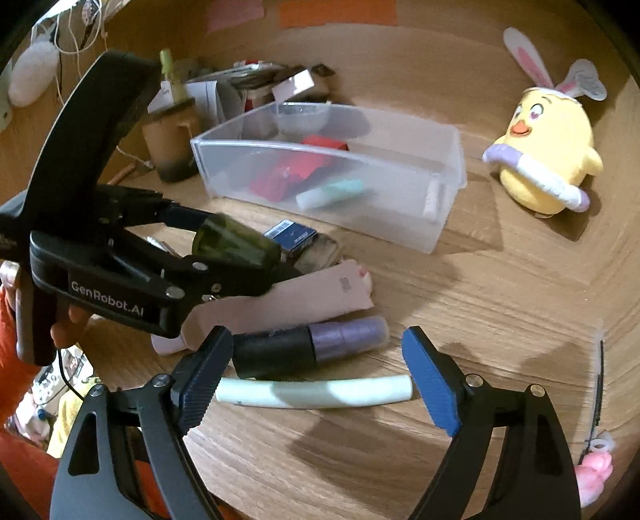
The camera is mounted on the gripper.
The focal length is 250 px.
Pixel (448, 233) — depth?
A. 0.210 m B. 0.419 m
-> A
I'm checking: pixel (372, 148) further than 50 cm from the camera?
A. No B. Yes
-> A
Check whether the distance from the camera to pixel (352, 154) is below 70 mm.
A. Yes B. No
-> B
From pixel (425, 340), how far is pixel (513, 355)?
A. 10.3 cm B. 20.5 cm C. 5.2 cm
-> A
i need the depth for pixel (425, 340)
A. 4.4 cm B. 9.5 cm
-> B
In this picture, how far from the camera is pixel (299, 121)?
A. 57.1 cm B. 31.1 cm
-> B
